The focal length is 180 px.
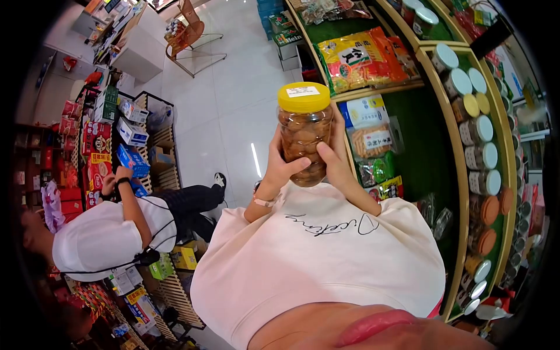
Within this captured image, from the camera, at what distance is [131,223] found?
38.4cm

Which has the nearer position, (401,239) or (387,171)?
(401,239)

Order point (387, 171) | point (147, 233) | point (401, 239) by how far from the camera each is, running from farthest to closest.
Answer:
point (387, 171), point (147, 233), point (401, 239)

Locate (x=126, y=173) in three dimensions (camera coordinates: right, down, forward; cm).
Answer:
(-65.3, -0.8, 52.2)

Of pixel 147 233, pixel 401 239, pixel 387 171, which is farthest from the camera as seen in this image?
pixel 387 171

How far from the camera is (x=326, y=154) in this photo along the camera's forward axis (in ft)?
0.810

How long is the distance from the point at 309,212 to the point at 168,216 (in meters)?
0.681

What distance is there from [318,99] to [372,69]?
756 mm

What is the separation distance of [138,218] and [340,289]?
25.25 inches

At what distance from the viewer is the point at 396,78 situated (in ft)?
2.193

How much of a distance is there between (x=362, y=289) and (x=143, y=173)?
156.3cm

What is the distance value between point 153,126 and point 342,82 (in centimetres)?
183.1

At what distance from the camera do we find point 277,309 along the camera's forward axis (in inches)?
6.07

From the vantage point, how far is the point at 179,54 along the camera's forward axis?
127.1cm

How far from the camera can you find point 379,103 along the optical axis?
0.781 m

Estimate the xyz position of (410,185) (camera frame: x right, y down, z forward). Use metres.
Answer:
(0.642, 0.051, 0.748)

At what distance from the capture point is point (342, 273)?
188 millimetres

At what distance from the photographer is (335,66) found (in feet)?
2.590

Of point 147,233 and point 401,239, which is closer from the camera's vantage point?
point 401,239

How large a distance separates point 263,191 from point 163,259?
1363mm

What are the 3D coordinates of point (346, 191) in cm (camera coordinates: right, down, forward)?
(11.0, 2.8, 30.3)

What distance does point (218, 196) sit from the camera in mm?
1406
